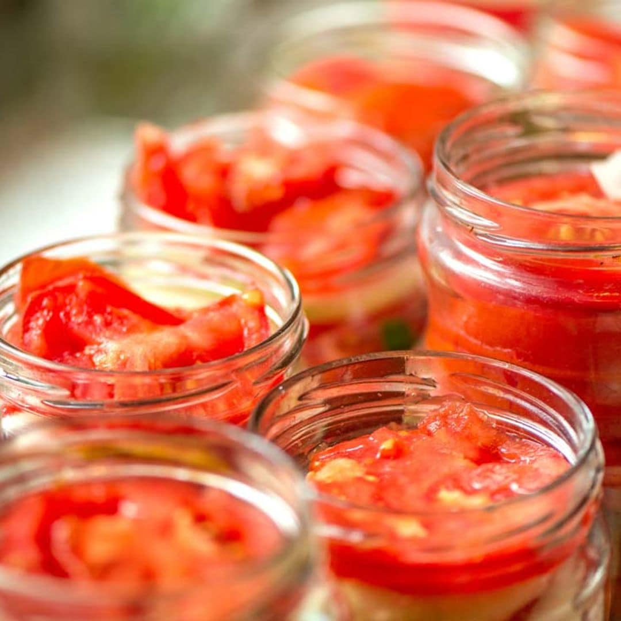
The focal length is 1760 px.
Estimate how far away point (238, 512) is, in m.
0.319
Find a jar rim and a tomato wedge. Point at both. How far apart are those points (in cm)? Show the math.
Jar rim: at (464, 357), depth ≈ 38.0 cm
Tomato wedge: at (125, 320), depth ≈ 39.9 cm
Gap across the image ≈ 7.6 cm
Depth gap = 39.9 - 38.0 = 1.9 cm
Distance = sqrt(gap across the image^2 + depth gap^2) = sqrt(7.6^2 + 1.9^2) = 7.8 cm
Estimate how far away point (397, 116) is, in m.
0.574
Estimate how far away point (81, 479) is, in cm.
32.3
